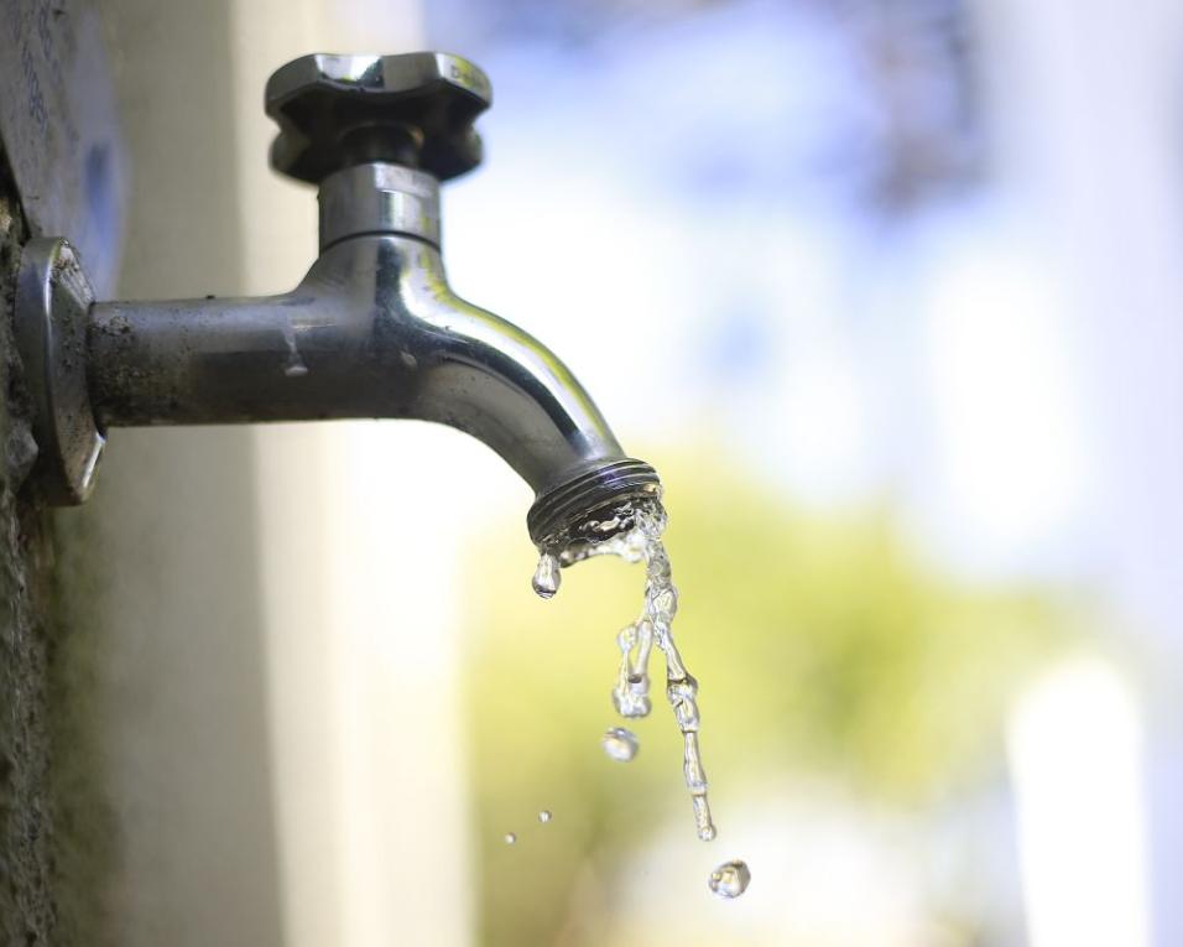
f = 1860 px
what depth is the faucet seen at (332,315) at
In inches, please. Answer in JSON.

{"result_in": 14.6}

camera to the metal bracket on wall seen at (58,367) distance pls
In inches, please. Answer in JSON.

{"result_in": 13.9}

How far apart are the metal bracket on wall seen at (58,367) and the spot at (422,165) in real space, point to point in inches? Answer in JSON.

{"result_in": 3.6}

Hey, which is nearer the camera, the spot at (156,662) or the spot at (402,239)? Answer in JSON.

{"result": "spot at (402,239)"}

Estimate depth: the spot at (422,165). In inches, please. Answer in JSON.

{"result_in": 15.7}

